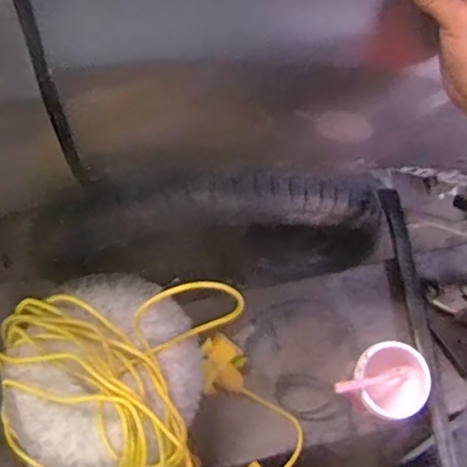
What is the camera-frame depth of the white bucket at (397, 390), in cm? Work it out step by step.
Opposite edges: (392, 340), (392, 421)
True size across the view: about 11.4 cm
Size in the image = 421 - 340 = 81 px
Focal length: about 590 px
Depth = focal length * true size / size in the image = 590 * 11.4 / 81 = 83.0 cm
